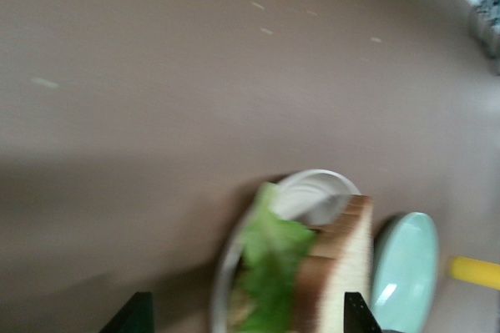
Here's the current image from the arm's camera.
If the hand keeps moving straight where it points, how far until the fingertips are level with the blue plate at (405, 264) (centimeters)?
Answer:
Roughly 30 cm
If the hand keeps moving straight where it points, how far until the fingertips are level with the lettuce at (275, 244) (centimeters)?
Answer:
Roughly 6 cm
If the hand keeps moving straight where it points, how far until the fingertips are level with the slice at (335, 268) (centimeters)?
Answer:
Roughly 4 cm
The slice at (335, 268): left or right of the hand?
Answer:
Right
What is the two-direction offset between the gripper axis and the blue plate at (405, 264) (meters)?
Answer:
0.21 m to the right, 0.09 m down
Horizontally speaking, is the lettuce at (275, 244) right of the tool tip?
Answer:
Yes
